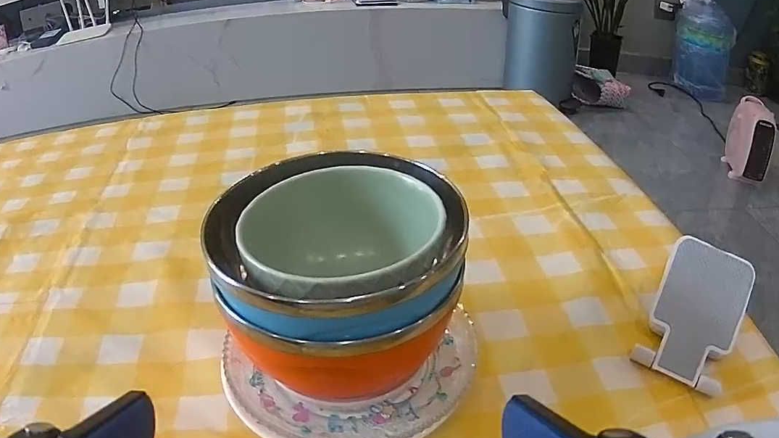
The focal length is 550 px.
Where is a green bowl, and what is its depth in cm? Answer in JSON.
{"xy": [324, 233], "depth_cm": 25.8}
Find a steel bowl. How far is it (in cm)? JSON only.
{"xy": [219, 246], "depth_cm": 22.7}
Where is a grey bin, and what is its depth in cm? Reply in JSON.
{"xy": [546, 17], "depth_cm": 148.4}
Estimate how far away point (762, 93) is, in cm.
195.5
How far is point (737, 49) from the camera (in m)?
1.935
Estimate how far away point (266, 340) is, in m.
0.214
